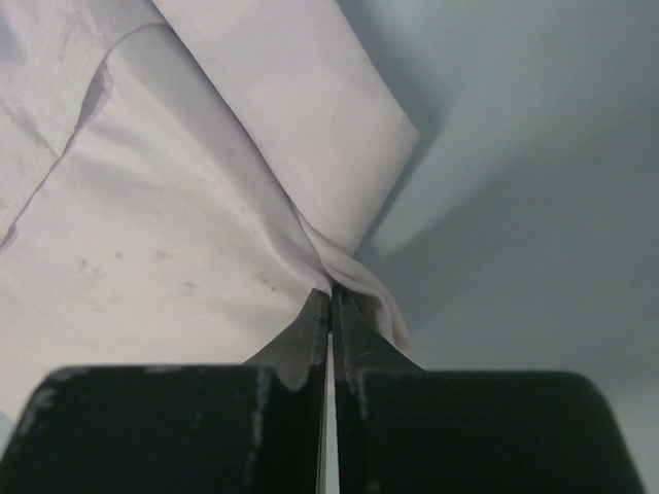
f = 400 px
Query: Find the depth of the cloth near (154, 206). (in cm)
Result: 15.0
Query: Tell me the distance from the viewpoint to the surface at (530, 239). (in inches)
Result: 4.8
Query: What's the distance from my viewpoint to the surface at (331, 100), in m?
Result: 0.122
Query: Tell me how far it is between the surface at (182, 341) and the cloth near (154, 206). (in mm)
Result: 58
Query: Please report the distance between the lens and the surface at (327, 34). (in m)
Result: 0.117
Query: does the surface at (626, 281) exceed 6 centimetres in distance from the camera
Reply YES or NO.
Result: YES
